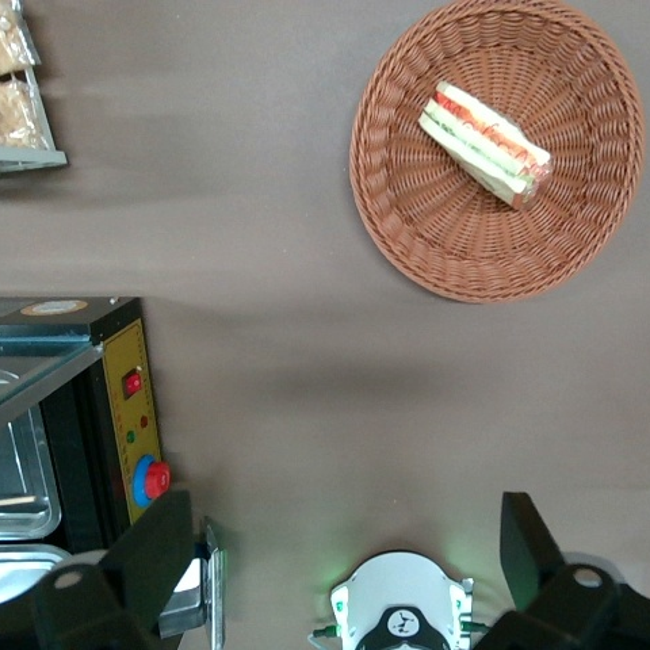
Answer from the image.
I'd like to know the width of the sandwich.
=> 5.8 centimeters.
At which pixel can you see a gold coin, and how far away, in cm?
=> I can't answer that: there isn't a gold coin in the photo.
